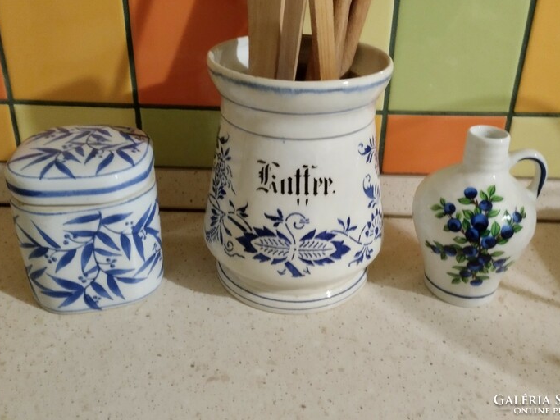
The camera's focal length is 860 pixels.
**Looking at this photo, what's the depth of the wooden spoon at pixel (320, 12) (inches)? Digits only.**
20.6

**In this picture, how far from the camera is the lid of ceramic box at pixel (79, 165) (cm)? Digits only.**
56.1

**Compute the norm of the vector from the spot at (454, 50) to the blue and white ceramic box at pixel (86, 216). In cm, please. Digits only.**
30.1

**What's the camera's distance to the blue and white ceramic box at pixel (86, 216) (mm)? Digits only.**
562

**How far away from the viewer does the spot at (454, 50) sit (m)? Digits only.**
0.656

